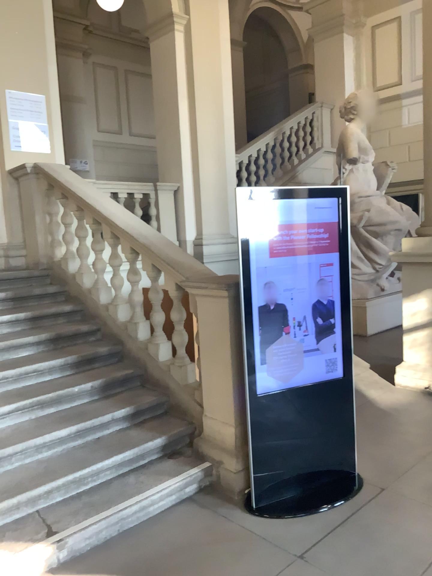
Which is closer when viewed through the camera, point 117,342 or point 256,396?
point 256,396

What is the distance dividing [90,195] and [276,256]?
6.88 ft

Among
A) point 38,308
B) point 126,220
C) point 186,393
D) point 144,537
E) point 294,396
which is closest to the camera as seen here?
point 144,537

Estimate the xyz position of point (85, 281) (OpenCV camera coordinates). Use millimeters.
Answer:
(-1182, -4, 4387)

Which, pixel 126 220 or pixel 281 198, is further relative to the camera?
pixel 126 220

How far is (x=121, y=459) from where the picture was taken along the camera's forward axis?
2.93 metres

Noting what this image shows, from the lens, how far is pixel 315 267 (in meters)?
2.87

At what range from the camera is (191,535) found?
2512 mm

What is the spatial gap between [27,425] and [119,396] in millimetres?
682

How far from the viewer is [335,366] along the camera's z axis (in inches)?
118

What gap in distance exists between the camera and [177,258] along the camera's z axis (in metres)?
3.31

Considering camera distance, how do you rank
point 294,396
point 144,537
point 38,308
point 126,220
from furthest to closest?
point 38,308
point 126,220
point 294,396
point 144,537

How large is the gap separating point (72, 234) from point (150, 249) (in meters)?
1.42

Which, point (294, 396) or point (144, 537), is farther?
point (294, 396)

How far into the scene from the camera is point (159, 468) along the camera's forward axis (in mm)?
2988

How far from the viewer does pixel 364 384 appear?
474 centimetres

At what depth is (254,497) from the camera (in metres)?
2.67

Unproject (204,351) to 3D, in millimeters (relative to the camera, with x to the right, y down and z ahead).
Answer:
(-65, 441, 3059)

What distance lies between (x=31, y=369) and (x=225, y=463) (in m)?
1.56

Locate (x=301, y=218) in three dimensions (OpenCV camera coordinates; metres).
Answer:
(0.51, -0.37, 2.82)

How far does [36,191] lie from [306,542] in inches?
161

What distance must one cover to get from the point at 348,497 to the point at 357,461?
48 centimetres

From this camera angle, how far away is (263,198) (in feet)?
8.85
